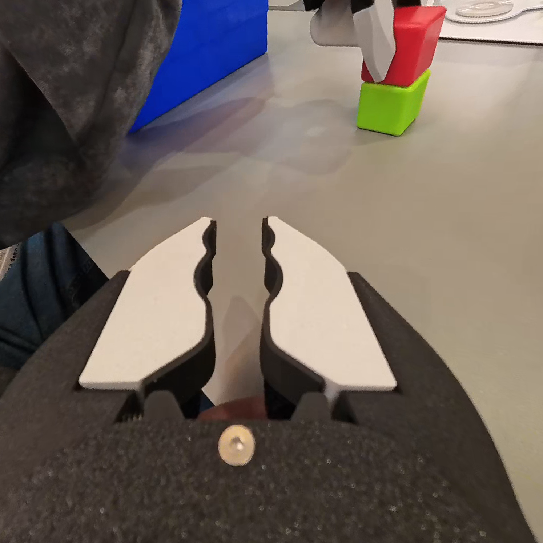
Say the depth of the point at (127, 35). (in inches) The distance from the camera to the point at (127, 35) is 6.9 inches.
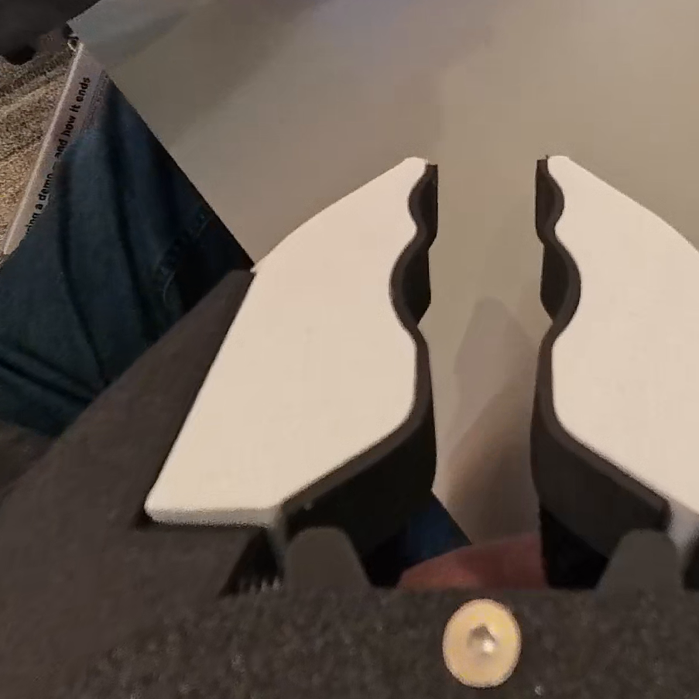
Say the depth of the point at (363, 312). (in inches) The distance from the camera to the point at (363, 312) is 3.5 inches.
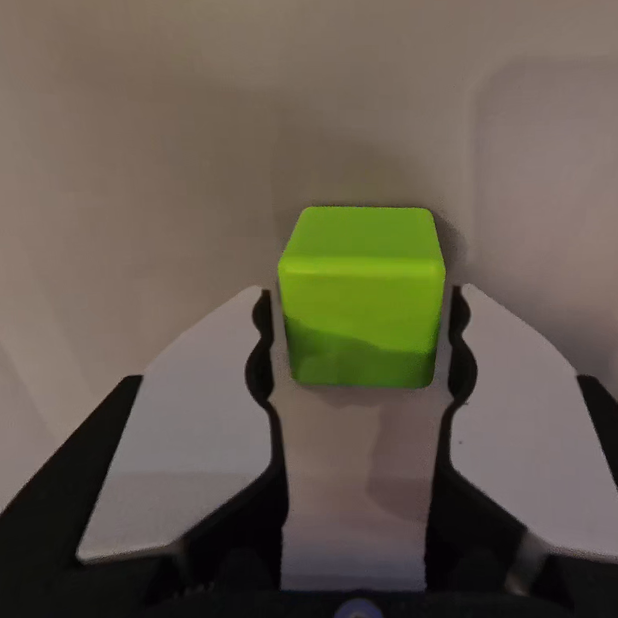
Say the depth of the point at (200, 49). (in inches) The distance from the camera to the point at (200, 49) is 4.9 inches.
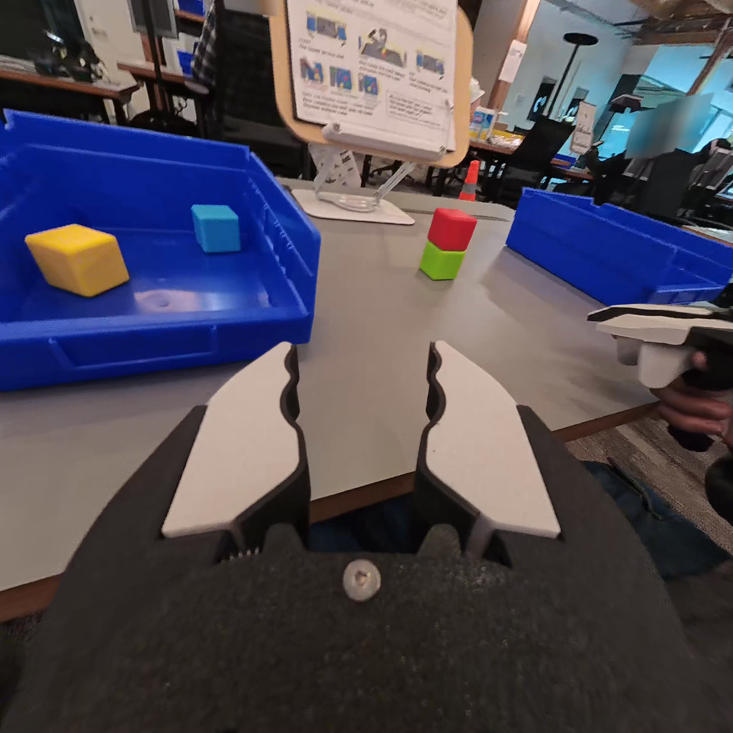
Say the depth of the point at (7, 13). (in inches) The distance from the camera to the point at (7, 13) is 71.1 inches.
